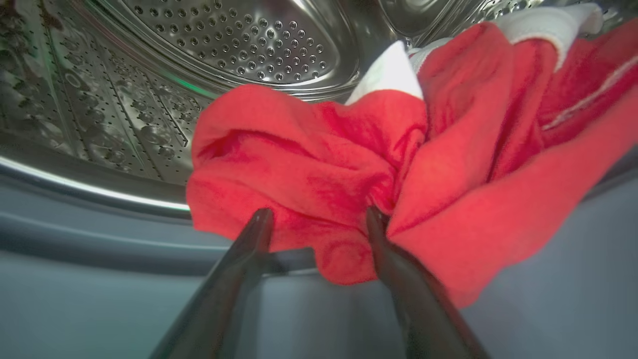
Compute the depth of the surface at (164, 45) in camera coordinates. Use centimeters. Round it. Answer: About 30 centimeters.
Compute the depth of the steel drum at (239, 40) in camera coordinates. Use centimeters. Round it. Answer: About 31 centimeters.
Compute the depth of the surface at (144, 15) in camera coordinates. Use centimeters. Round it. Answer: About 27 centimeters.
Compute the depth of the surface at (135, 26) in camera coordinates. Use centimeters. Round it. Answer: About 28 centimeters.
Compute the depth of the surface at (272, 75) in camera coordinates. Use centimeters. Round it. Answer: About 35 centimeters.
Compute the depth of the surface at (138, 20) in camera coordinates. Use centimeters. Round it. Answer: About 27 centimeters.
